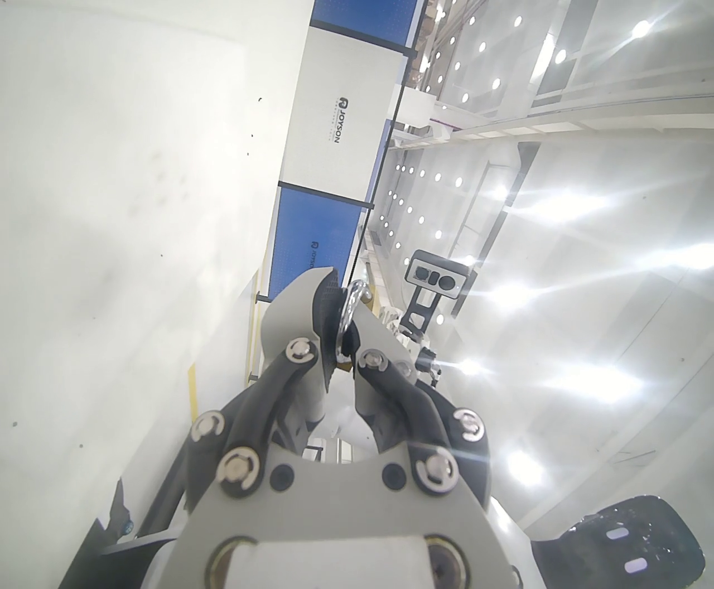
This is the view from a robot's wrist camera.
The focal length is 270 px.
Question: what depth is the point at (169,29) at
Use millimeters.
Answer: ~142 mm

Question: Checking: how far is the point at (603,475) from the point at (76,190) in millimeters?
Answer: ~6238 mm

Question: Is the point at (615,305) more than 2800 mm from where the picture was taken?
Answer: Yes

